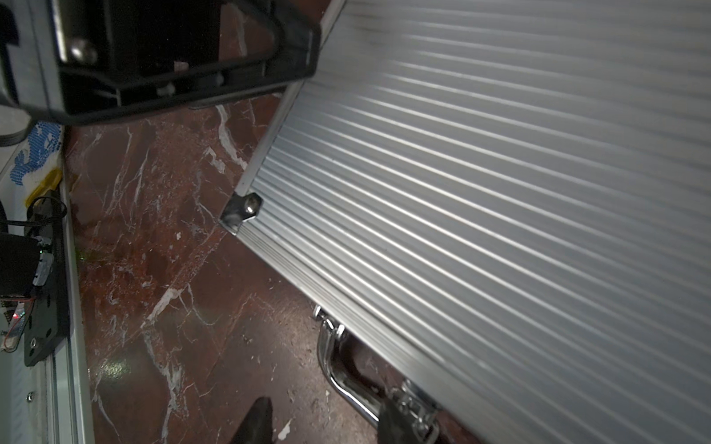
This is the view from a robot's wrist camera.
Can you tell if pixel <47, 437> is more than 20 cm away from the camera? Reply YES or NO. YES
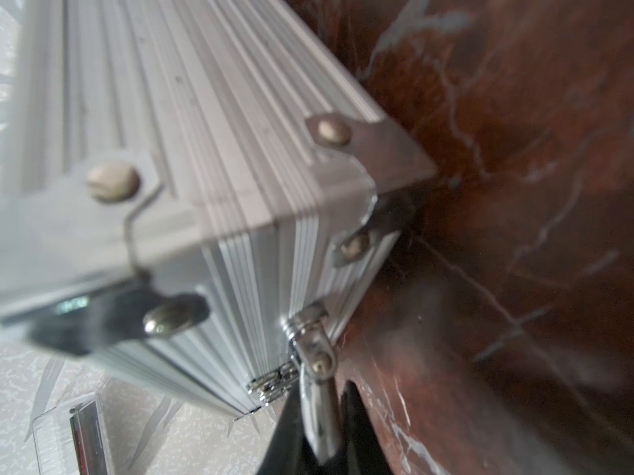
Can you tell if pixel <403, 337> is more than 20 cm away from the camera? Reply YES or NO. NO
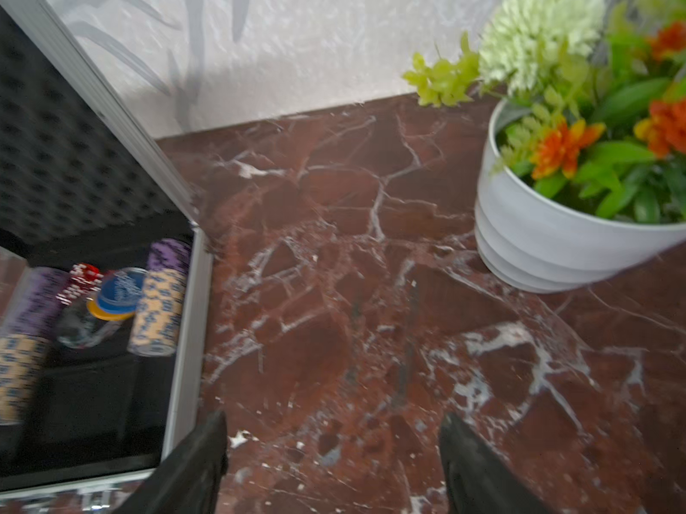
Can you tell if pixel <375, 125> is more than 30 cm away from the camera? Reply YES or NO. YES
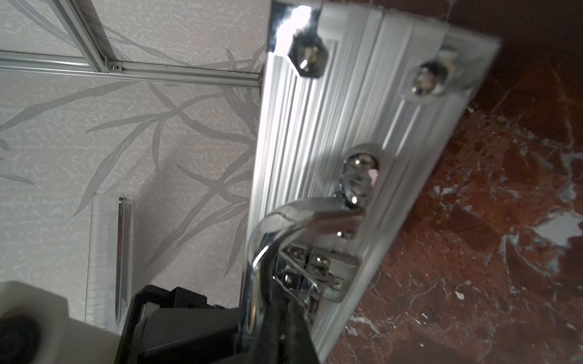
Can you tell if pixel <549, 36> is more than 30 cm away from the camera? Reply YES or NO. NO
